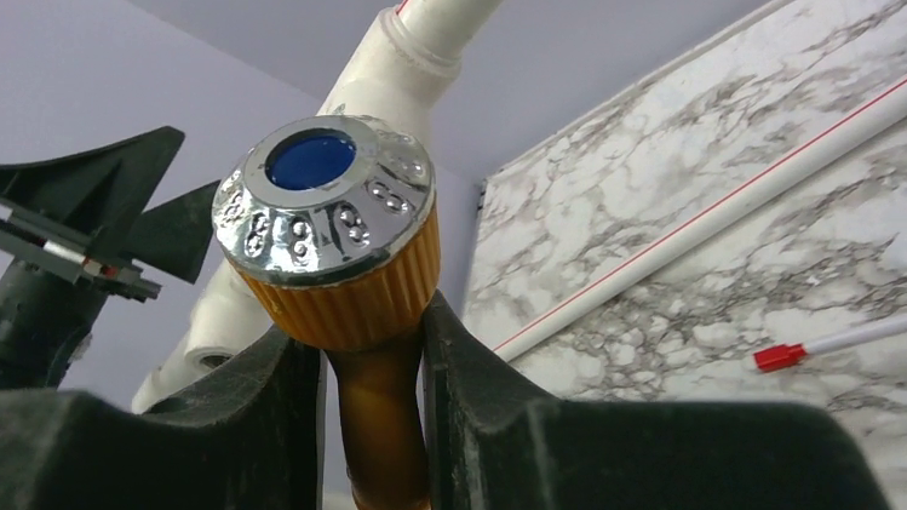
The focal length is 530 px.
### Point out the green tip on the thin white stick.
The stick's tip is red, not green.

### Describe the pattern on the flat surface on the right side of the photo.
It has a white marble pattern with irregular grey-brown veins.

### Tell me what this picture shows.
A black gripper is around an orange-yellow faucet-like handle with a shiny chrome cap and blue center, with white pipes and a marble-patterned surface behind it.

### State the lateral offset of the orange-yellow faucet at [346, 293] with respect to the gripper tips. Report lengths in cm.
left by 0.3cm

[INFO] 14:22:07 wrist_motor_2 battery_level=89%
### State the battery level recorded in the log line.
The recorded battery level is 89%.

